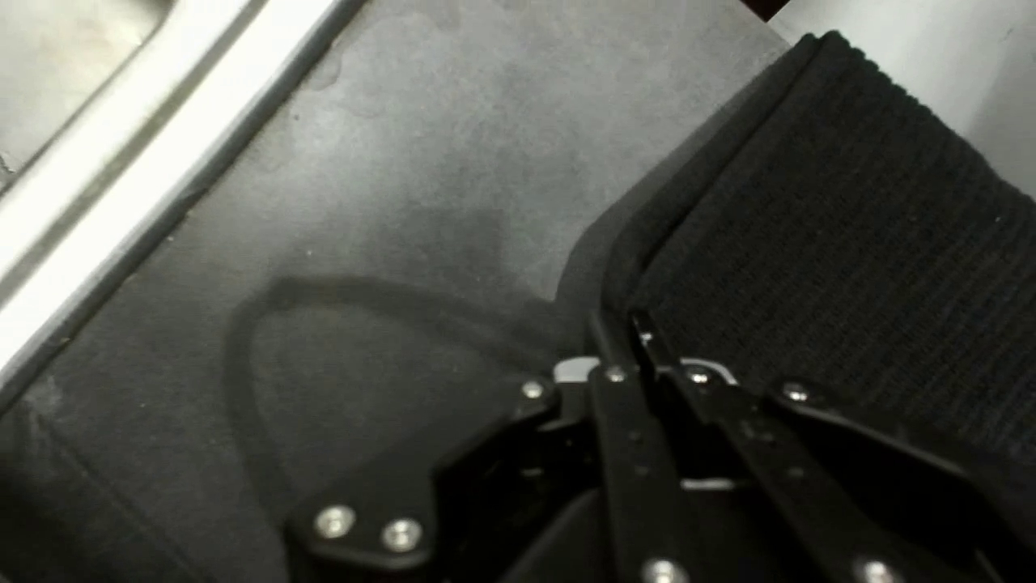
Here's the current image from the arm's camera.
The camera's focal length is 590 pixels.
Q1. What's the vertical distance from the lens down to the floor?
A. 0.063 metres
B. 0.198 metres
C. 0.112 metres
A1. B. 0.198 metres

